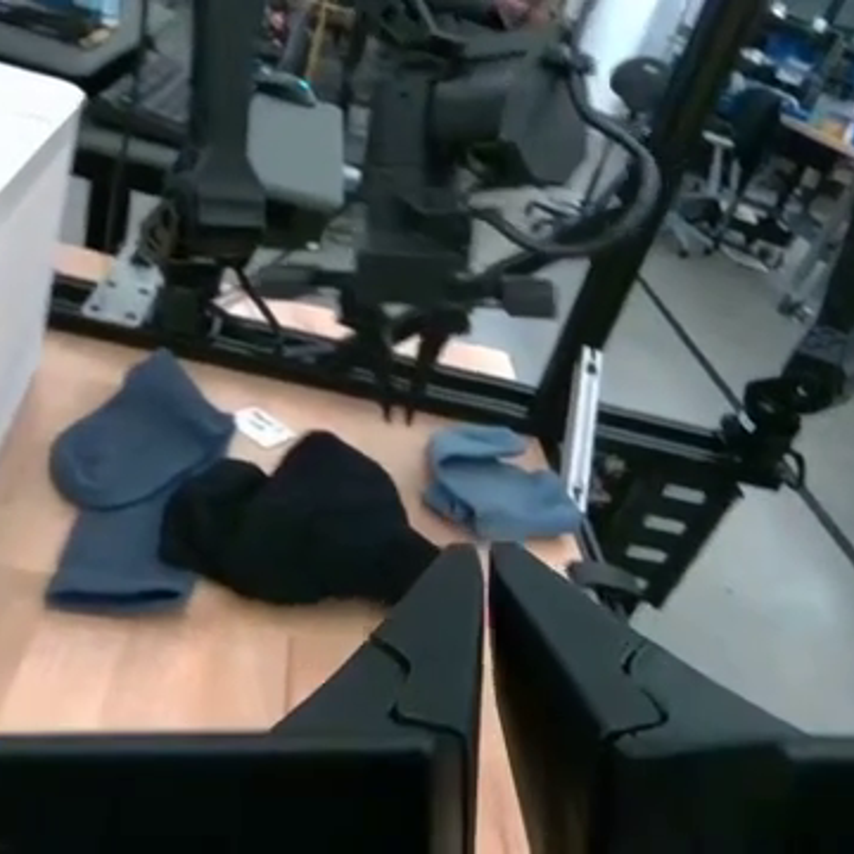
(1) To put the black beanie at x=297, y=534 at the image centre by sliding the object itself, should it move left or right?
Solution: Right
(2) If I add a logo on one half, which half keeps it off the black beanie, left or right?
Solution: Right
